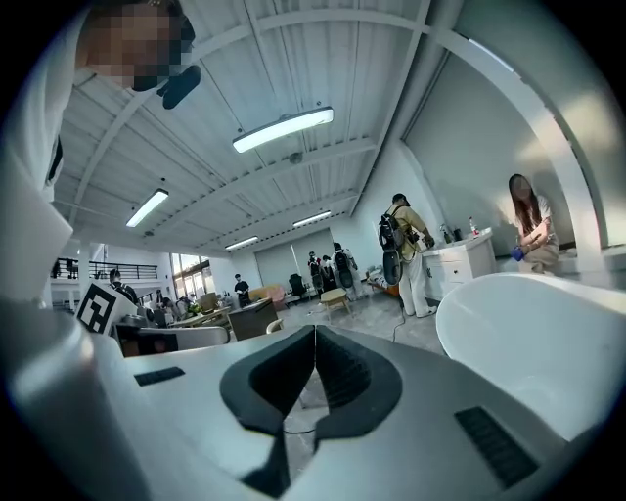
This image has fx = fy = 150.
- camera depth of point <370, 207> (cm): 396
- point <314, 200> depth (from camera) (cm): 417
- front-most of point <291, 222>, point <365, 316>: point <365, 316>
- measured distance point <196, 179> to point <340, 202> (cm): 367
